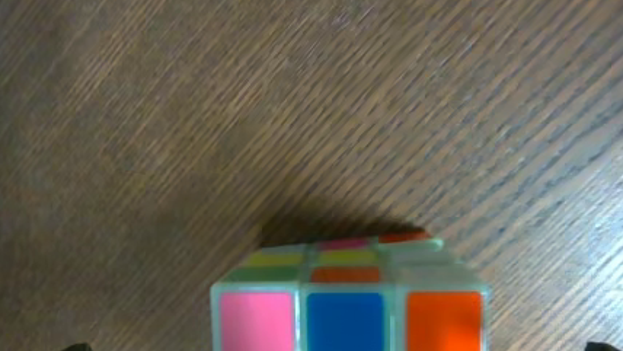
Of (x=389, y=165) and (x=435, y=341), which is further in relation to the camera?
(x=389, y=165)

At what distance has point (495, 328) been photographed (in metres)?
0.15

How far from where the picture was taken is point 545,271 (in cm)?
14.4

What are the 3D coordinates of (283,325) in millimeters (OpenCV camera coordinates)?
(-6, 30, 94)

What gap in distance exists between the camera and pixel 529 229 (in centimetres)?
14.5

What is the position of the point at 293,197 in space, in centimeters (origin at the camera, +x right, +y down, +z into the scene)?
(-0.6, 0.7, 15.2)

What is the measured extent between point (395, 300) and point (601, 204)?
0.09 m

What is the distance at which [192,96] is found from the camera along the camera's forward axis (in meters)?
0.15

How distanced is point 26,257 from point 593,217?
0.610 feet

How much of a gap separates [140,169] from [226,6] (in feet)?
0.19

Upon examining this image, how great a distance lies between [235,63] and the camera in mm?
152

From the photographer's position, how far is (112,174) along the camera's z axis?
0.16 m

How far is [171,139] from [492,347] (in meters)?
0.12

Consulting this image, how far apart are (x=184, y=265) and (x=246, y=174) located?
0.122 ft

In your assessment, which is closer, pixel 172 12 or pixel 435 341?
pixel 435 341

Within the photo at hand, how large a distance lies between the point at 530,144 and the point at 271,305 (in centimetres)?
9.7

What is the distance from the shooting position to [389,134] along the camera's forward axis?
5.83 inches

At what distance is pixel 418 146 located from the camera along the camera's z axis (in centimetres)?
14.7

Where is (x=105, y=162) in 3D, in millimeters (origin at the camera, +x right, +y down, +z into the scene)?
(-68, -4, 158)

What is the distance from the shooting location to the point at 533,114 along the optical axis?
14.3cm

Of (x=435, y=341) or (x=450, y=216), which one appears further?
(x=450, y=216)
